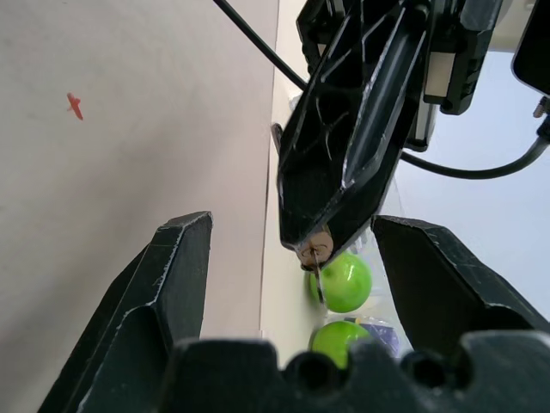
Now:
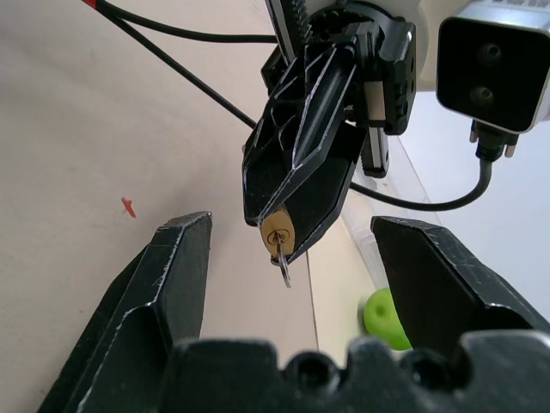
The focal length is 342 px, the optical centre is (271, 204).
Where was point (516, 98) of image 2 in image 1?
out of view
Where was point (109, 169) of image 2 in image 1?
[56, 60]
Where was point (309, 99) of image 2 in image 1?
moved
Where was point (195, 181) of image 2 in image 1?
[161, 101]
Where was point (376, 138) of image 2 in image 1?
moved
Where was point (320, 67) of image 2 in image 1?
moved
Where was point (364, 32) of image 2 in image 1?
out of view
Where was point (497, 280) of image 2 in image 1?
on the gripper
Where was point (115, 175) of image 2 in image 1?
[64, 68]
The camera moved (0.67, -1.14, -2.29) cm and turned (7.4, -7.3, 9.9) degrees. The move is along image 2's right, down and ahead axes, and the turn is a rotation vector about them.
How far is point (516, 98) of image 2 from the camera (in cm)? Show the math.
Same point in image 1: out of view, so can't triangulate
Estimated depth ≈ 12.4 cm
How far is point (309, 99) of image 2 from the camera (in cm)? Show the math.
Same point in image 1: it moved, so can't triangulate
Estimated depth ≈ 10.4 cm
